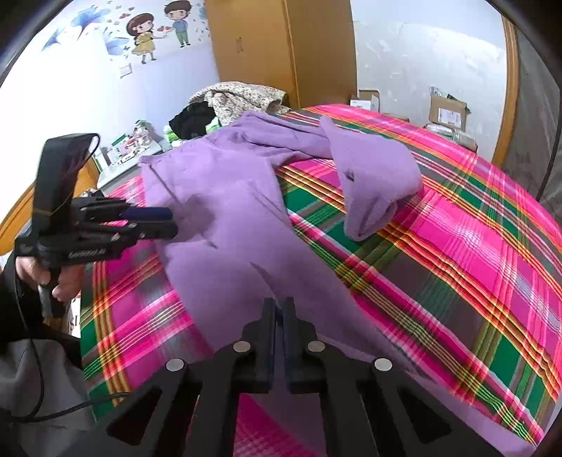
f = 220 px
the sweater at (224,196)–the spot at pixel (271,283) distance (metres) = 0.133
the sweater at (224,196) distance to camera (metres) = 0.240
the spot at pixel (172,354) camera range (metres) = 0.137
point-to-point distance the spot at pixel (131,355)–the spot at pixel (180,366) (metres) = 0.124
